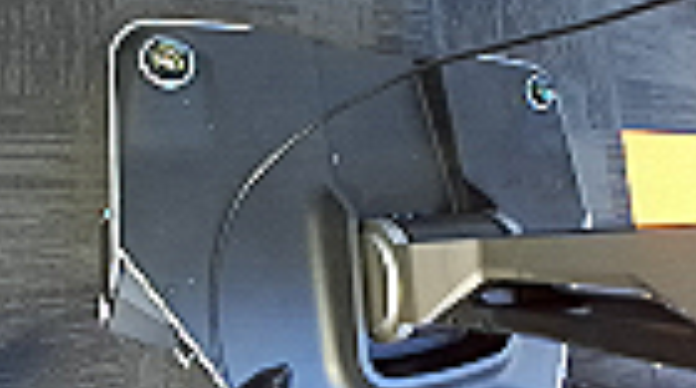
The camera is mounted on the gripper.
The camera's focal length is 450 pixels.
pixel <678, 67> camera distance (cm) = 137.8
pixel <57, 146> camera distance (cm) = 64.3
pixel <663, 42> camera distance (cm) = 135.8
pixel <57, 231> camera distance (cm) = 63.0
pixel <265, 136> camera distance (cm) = 49.3
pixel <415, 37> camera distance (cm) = 96.4
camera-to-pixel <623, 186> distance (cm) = 120.4
